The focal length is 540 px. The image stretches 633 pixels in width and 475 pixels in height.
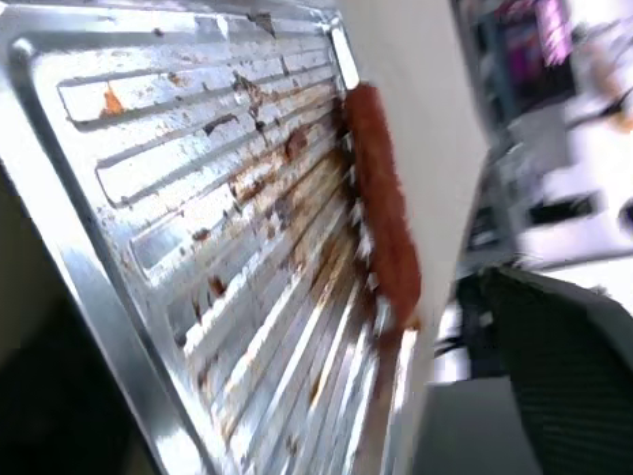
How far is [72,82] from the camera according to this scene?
0.080 metres

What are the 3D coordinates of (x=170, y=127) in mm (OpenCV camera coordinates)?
(-29, -22, 106)

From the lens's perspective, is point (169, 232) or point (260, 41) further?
point (260, 41)

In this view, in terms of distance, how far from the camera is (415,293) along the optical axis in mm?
210

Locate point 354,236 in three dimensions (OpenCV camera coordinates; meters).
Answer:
(0.014, -0.001, 0.207)

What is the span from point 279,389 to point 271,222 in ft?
0.143

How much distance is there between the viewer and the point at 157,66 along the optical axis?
106 millimetres

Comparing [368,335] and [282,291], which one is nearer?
[282,291]

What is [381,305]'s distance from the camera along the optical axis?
21.6 centimetres

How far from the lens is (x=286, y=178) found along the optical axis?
0.159 m

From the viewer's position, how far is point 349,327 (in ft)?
0.585

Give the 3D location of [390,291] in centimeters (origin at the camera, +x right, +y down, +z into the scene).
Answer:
(2.8, 2.1, 20.9)

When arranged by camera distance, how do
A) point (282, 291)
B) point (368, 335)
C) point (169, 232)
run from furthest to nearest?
point (368, 335) → point (282, 291) → point (169, 232)

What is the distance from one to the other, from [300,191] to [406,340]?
3.15 inches

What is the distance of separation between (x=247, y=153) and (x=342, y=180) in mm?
76

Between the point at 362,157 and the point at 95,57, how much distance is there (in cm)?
14.2

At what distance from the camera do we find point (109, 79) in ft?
0.296

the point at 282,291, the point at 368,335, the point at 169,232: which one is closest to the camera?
the point at 169,232

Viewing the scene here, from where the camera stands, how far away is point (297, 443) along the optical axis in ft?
0.402

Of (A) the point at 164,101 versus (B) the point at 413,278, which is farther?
(B) the point at 413,278

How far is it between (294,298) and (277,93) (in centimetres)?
6.6

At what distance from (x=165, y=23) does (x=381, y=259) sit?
4.95 inches

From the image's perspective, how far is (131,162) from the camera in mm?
91
